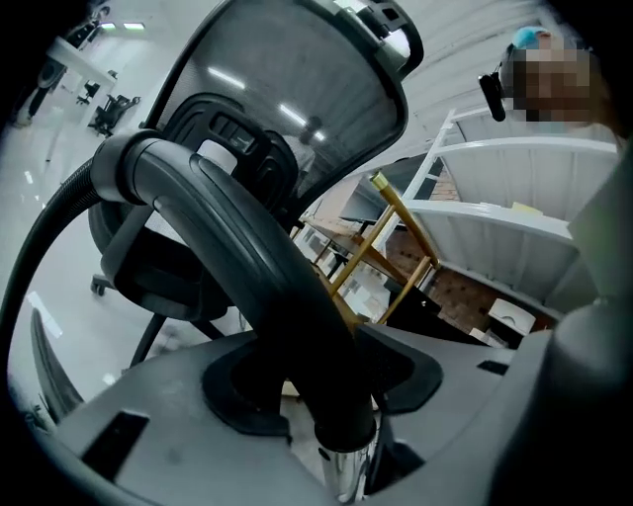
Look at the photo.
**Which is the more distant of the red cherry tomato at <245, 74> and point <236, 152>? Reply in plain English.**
I don't see any red cherry tomato in this image.

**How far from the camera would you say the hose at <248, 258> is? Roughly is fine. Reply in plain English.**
Looks like 2 in.

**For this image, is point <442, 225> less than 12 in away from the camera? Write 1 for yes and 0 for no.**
0

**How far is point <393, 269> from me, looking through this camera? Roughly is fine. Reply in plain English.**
15 in or so.

